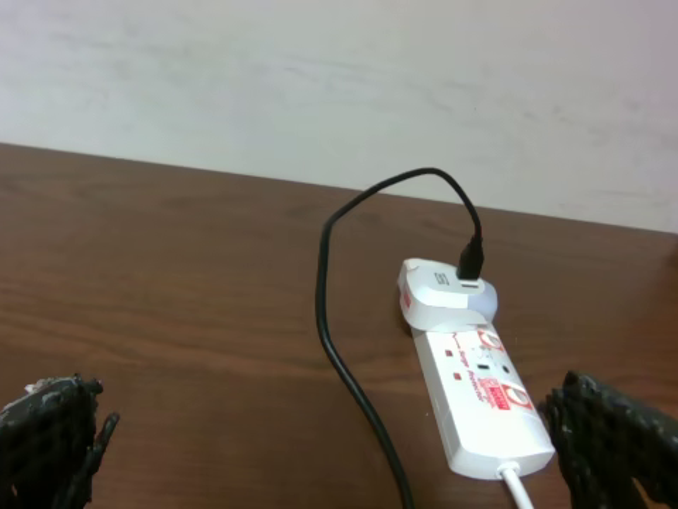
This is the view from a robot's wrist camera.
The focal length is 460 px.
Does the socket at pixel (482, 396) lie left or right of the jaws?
Right!
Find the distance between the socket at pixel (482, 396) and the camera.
Depth: 28.8 centimeters.
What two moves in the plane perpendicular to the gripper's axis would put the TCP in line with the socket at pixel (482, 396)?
It's 10.5 centimeters right and 13.1 centimeters down in the gripper's frame.
